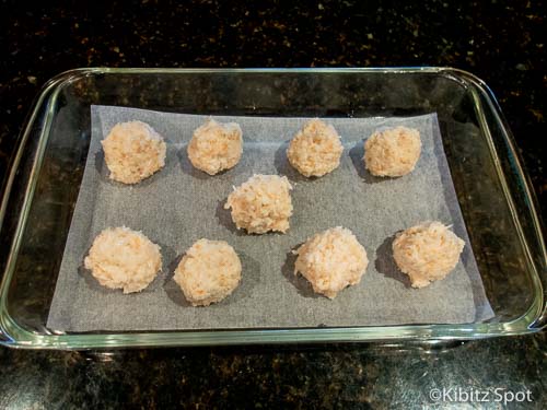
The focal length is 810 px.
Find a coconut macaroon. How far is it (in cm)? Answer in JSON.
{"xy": [124, 259], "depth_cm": 50.6}
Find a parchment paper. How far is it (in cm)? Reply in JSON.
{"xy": [267, 254], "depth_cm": 53.9}
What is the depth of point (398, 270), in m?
0.53
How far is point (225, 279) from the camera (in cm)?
50.5
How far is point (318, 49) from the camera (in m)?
0.67
